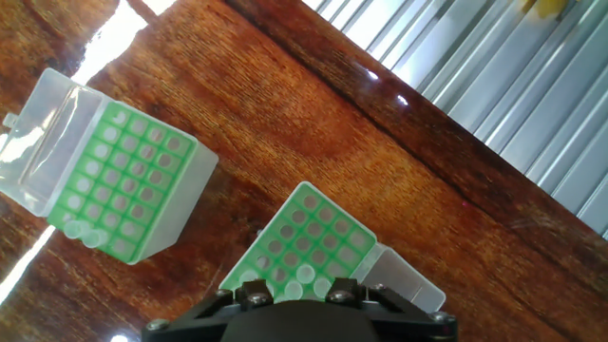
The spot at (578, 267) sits 21.0 inches from the camera.
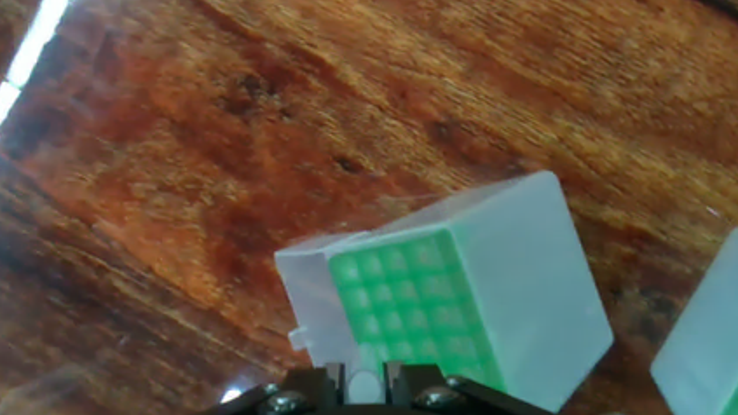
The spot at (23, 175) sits 22.7 inches from the camera.
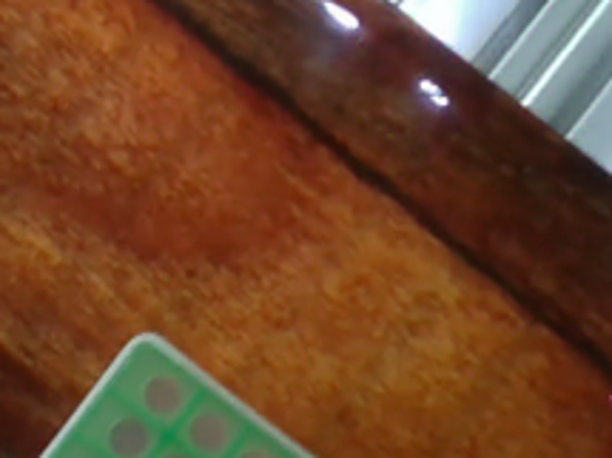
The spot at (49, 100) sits 20.5 inches from the camera.
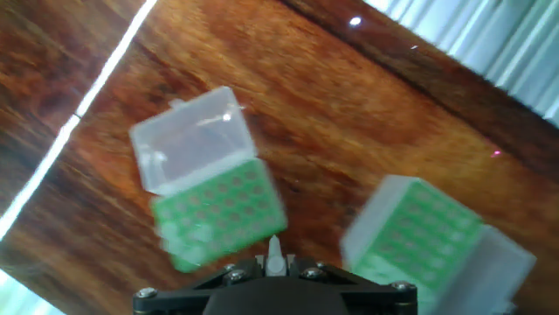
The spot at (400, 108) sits 21.6 inches from the camera.
